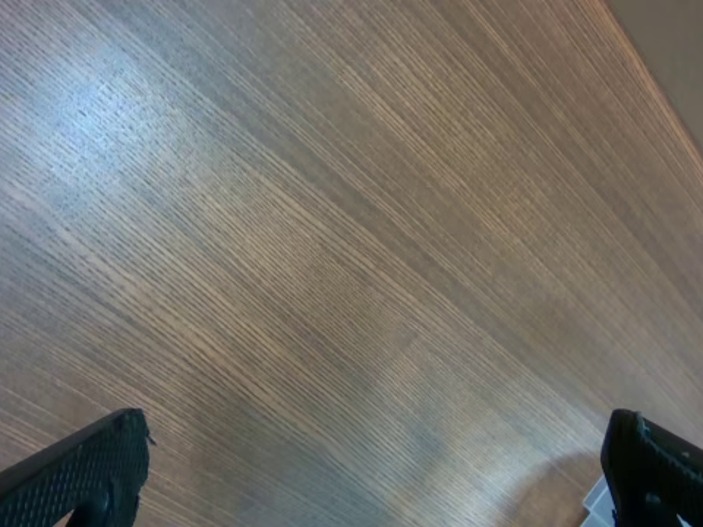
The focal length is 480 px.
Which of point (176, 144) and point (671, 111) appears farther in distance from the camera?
point (671, 111)

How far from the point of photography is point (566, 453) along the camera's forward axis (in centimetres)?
35.6

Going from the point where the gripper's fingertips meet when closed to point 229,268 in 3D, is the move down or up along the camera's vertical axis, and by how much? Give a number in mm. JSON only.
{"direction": "up", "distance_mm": 31}

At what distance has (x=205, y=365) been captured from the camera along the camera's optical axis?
0.279 meters

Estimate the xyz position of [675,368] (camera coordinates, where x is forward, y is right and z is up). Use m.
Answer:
(0.383, 0.274, -0.089)

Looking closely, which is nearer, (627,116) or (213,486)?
(213,486)

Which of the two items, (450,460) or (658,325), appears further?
(658,325)

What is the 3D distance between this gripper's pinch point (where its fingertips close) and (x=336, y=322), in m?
0.204

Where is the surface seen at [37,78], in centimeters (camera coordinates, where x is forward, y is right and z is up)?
(24.8, -15.8, 9.4)

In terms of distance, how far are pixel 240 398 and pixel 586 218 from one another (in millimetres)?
275

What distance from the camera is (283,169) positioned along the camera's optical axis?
285mm

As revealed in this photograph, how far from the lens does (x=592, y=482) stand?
1.198 ft

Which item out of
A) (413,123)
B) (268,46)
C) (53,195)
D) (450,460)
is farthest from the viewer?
(450,460)

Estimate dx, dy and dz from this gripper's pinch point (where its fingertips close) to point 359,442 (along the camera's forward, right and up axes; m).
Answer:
(0.212, 0.001, -0.082)

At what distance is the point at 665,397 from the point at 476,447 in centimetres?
18.3

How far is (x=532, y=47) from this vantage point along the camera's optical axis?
32.7 cm

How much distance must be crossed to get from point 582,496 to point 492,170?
0.267 meters

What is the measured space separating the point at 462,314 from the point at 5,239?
10.45 inches

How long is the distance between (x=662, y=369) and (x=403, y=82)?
31.4cm

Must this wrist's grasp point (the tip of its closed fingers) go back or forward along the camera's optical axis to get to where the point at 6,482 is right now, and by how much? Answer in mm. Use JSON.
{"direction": "back", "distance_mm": 28}

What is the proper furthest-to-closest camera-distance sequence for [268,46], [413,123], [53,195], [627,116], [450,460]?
[627,116] → [450,460] → [413,123] → [268,46] → [53,195]

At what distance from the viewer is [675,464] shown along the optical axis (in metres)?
0.069

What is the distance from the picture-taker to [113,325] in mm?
264

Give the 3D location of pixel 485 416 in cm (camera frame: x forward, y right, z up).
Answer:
(33.3, 9.6, -10.9)

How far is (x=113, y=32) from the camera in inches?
10.08

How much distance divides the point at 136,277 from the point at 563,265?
0.285m

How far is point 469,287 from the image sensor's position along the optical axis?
0.324 meters
